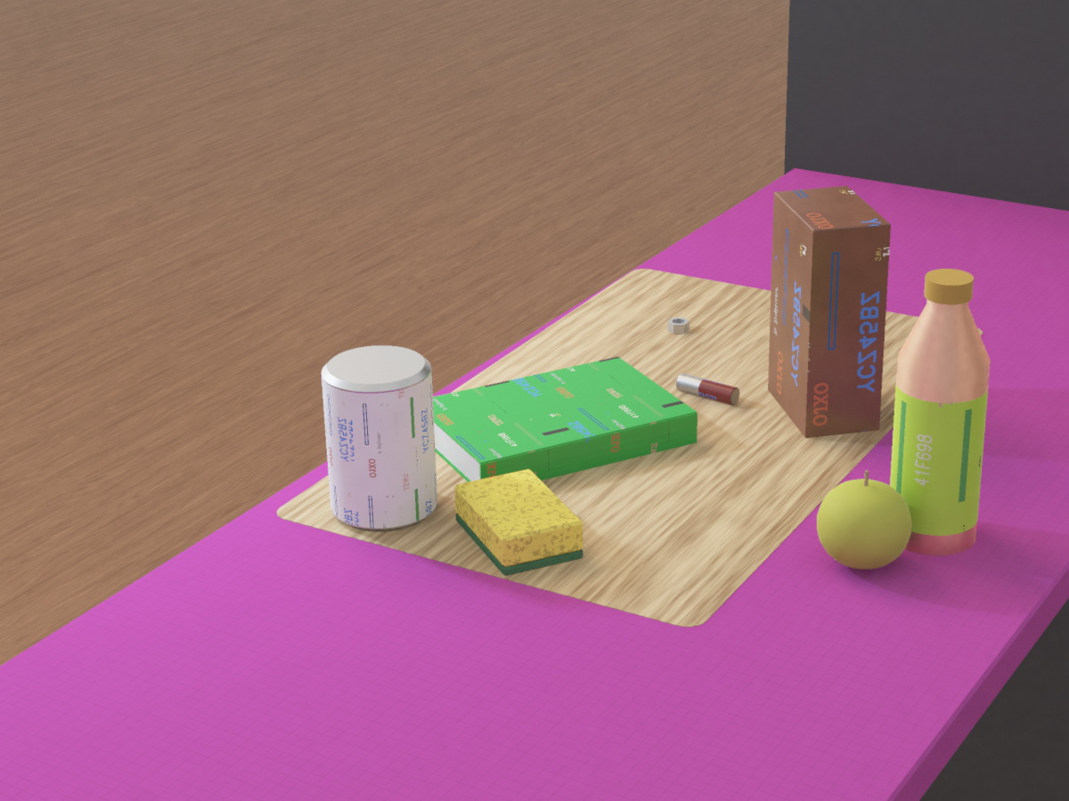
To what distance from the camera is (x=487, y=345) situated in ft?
11.849

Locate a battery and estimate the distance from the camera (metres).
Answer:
[707,389], 1.524 metres

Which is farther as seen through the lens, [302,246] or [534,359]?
[302,246]

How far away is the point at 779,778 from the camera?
1074 millimetres

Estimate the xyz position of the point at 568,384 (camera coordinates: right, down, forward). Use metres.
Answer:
(0.026, -0.013, 1.503)

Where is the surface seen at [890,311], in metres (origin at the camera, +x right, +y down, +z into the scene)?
(0.305, -0.077, 1.693)

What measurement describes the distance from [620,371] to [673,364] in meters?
0.087

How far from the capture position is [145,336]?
145.12 inches

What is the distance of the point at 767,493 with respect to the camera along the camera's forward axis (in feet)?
4.539

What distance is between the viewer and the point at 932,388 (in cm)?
125.1

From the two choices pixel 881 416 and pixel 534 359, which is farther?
pixel 534 359

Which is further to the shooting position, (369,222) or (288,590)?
(369,222)

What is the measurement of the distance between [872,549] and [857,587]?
0.027 m

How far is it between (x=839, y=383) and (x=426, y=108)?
3730mm

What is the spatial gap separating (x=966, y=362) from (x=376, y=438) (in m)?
0.386

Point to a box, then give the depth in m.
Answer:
(828, 310), 1.424 m

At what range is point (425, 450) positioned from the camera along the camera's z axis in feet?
4.375

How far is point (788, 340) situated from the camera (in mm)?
1478

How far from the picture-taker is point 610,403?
4.816 feet
